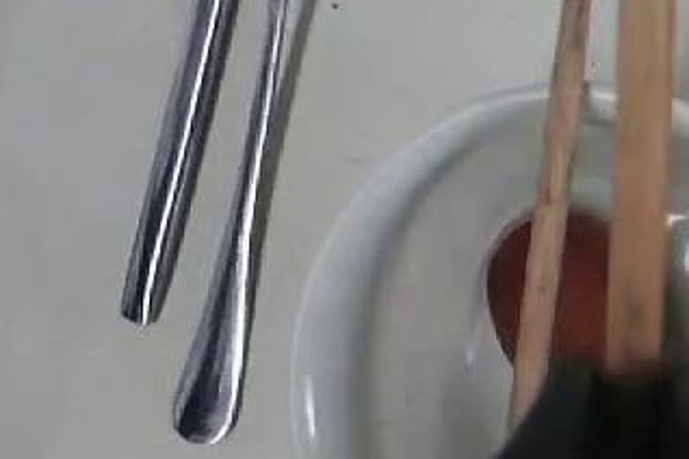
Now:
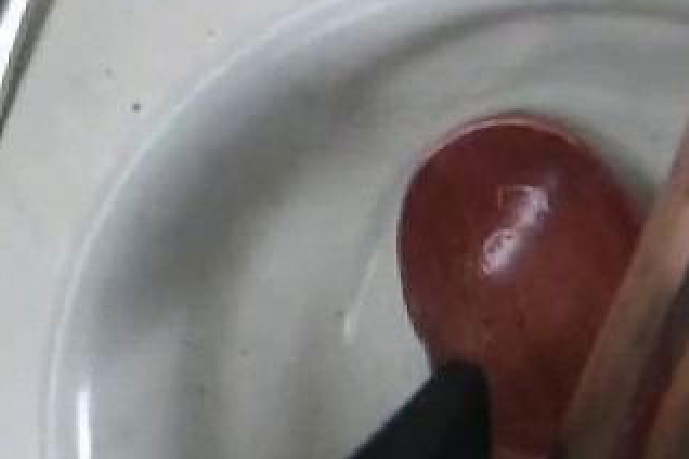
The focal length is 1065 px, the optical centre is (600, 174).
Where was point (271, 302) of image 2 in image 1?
[417, 361]
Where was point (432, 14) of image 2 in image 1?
[450, 152]
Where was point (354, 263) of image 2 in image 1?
[468, 328]
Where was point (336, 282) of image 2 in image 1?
[459, 344]
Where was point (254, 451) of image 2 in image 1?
out of view
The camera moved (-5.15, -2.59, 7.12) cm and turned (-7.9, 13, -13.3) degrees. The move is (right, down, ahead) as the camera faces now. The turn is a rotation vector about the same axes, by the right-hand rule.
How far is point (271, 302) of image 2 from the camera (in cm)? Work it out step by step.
Same point in image 1: (417, 361)
Lens distortion: small
Without the rotation = (417, 361) rotated by (7.9, -13, 13.3) degrees = (135, 142)
Shift in y = 142 - 302 = -160 px
Pixels from centre = 142 - 174 = -32 px
Depth = (focal length * move down - pixels from centre * move ahead) / shift = (1065 * (-2.59) - (-32) * 7.12) / (-160) = (-2758.35 - (-227.84)) / (-160) = -2530.51 / (-160) = 15.8 cm
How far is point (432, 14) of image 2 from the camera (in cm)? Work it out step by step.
Same point in image 1: (450, 152)
Lens distortion: small
Without the rotation = (450, 152) rotated by (7.9, -13, 13.3) degrees = (216, -68)
Shift in x = 216 - 432 = -216 px
Pixels from centre = 216 - 600 = -384 px
Depth = (focal length * move right - pixels from centre * move ahead) / shift = (1065 * (-5.15) - (-384) * 7.12) / (-216) = (-5484.75 - (-2734.08)) / (-216) = -2750.67 / (-216) = 12.7 cm
